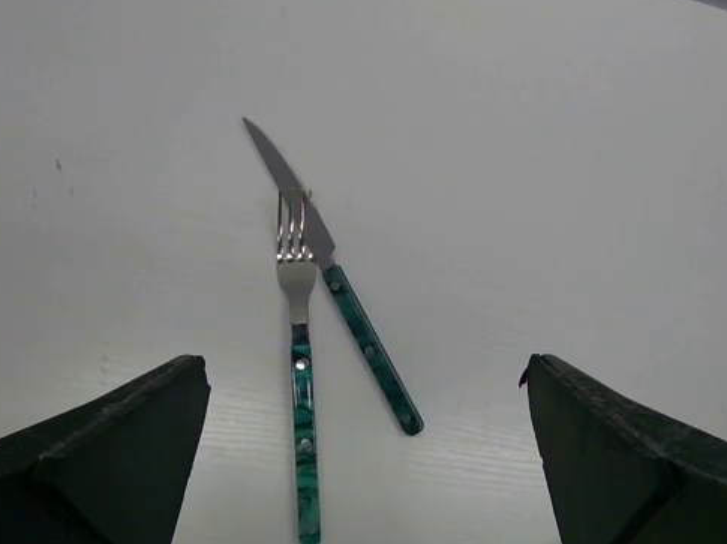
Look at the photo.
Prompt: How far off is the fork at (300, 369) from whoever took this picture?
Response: The scene depth at the fork at (300, 369) is 0.345 m.

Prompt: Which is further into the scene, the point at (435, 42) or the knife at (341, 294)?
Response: Of the pair the point at (435, 42) and the knife at (341, 294), the one farther out is the point at (435, 42).

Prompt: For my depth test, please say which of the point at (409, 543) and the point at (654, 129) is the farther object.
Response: In this photo, of the point at (409, 543) and the point at (654, 129), the more distant one is the point at (654, 129).

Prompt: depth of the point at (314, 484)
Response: The depth of the point at (314, 484) is 0.326 m.

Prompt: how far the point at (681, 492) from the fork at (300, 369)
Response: Measured point to point, the point at (681, 492) and the fork at (300, 369) are 0.287 m apart.

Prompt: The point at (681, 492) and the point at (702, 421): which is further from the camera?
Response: Between the point at (681, 492) and the point at (702, 421), the object deeper in the scene is the point at (702, 421).

